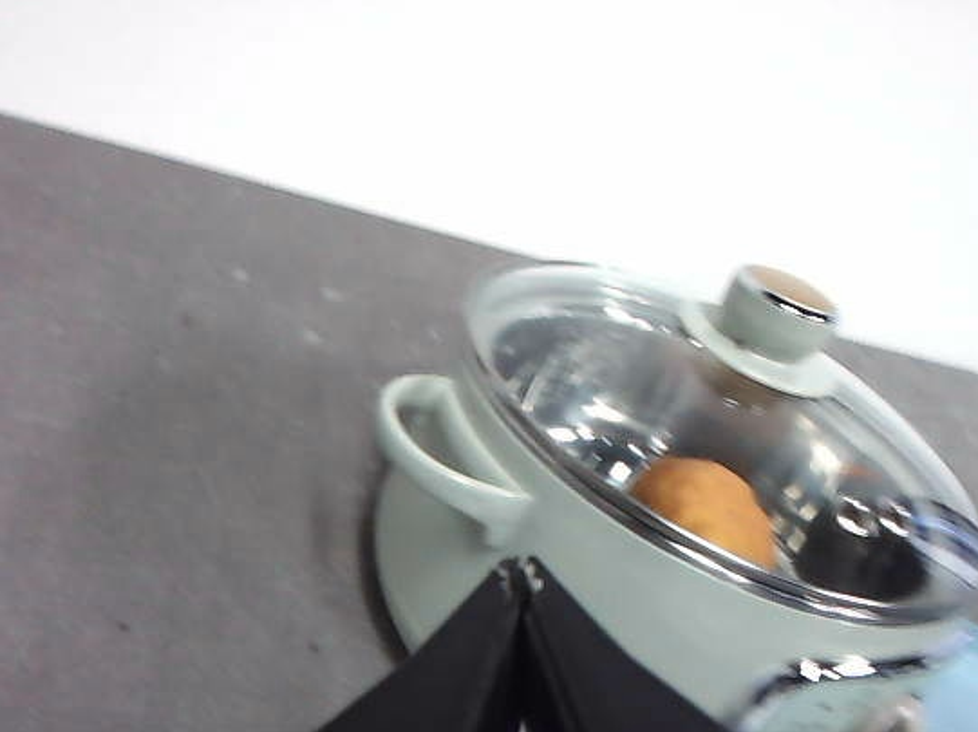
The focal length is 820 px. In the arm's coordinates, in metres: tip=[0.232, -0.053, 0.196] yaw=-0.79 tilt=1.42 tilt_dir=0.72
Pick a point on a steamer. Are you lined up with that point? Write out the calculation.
Steamer: at (617, 563)
Where the gripper would land, going straight down: below the picture
Error right in the picture ≈ 0.058 m
Error up in the picture ≈ 0.099 m
Picture right, in the arm's axes = (cos(yaw), sin(yaw)) = (cos(-0.79), sin(-0.79)) = (0.704, -0.710)
Picture up, in the arm's axes = (-sin(yaw), cos(yaw)) = (0.710, 0.704)
Move = error right · picture right + error up · picture up = 0.058 · (0.704, -0.710) + 0.099 · (0.710, 0.704) = (0.111, 0.029) m
New position = tip + move = (0.232, -0.053) + (0.111, 0.029) = (0.343, -0.024) m
Length of the move = √(0.111² + 0.029²) = 0.115 m
Lined up (within 0.02 m)? 0.115 ≥ 0.02, so no
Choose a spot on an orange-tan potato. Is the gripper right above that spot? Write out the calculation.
Orange-tan potato: at (704, 505)
Where the gripper would land, going straight down: below the picture
Error right in the picture ≈ 0.112 m
Error up in the picture ≈ 0.176 m
Picture right, in the arm's axes = (cos(yaw), sin(yaw)) = (cos(-0.79), sin(-0.79)) = (0.704, -0.710)
Picture up, in the arm's axes = (-sin(yaw), cos(yaw)) = (0.710, 0.704)
Move = error right · picture right + error up · picture up = 0.112 · (0.704, -0.710) + 0.176 · (0.710, 0.704) = (0.204, 0.044) m
New position = tip + move = (0.232, -0.053) + (0.204, 0.044) = (0.436, -0.009) m
Length of the move = √(0.204² + 0.044²) = 0.209 m
Lined up (within 0.02 m)? 0.209 ≥ 0.02, so no
